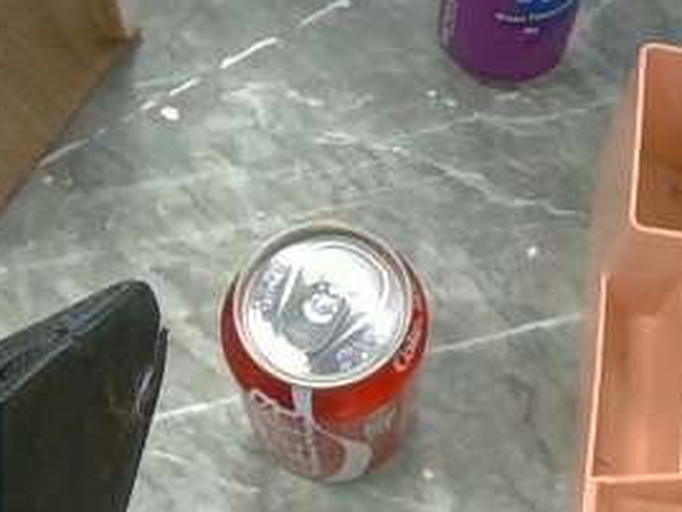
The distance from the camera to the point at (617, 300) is 0.405 m.
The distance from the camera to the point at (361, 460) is 0.366 m.
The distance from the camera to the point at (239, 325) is 0.308 m.
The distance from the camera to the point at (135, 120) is 0.471 m.
